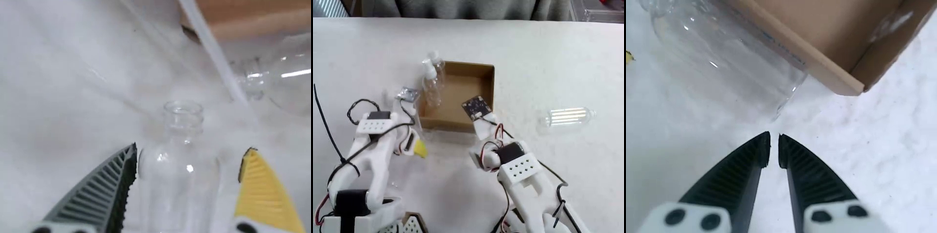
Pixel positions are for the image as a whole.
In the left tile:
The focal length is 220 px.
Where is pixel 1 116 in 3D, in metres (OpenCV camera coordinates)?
(-0.091, 0.000, 0.133)

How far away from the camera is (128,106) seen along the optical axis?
0.428 ft

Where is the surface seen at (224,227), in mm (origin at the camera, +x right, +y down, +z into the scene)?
(50, 80, 162)

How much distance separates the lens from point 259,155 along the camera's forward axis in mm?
113

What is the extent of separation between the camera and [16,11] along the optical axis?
4.47 inches

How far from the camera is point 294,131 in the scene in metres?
0.135

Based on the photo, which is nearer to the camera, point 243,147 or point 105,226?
point 105,226

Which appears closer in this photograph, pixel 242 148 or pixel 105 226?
pixel 105 226

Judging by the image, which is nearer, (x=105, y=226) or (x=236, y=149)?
(x=105, y=226)

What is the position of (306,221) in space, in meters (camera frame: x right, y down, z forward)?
(0.108, 0.075, 0.159)

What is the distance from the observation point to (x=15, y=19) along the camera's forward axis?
115 millimetres

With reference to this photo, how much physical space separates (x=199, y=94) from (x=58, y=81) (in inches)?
3.12

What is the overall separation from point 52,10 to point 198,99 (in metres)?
0.089

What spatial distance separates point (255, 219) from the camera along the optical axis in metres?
0.081

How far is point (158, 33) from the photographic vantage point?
0.117 meters

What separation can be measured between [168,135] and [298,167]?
8.8 cm

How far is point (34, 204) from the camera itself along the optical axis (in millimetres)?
156

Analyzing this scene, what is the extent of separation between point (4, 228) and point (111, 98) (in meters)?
0.132

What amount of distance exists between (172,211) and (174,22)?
10.8 centimetres

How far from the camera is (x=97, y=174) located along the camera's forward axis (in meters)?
0.102

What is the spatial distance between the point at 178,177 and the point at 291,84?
0.266ft
